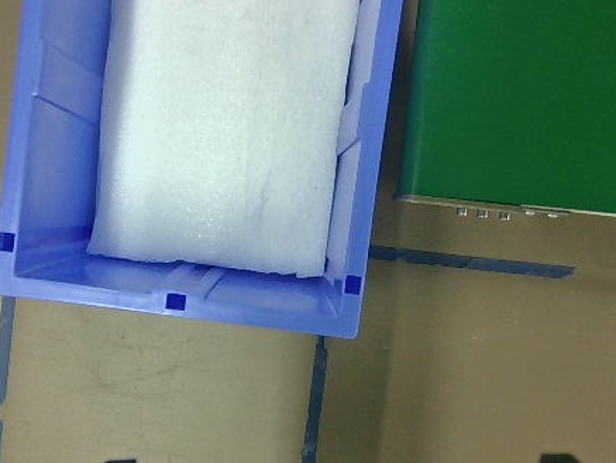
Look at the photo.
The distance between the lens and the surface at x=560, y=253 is 505 mm.
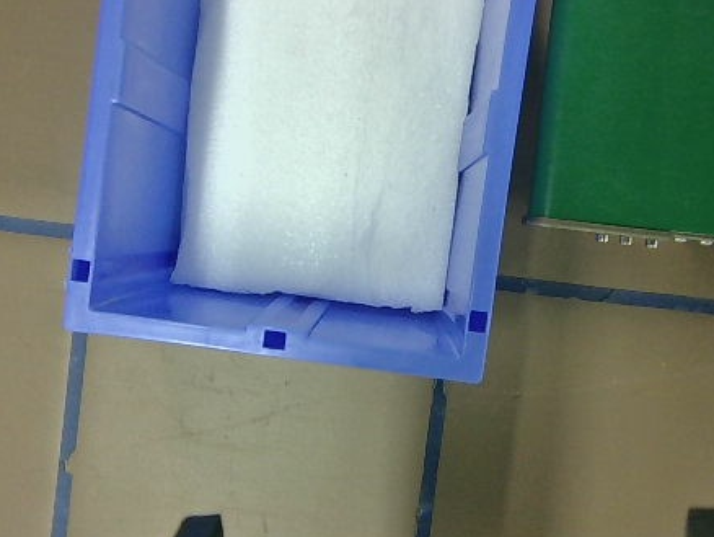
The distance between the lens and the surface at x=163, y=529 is 511 mm.
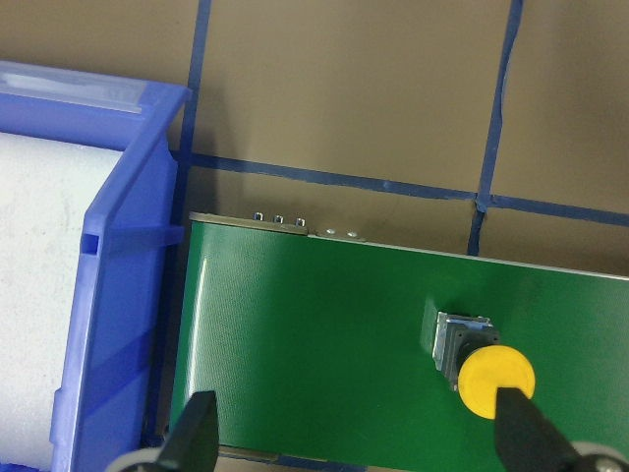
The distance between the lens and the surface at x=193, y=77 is 368 mm.
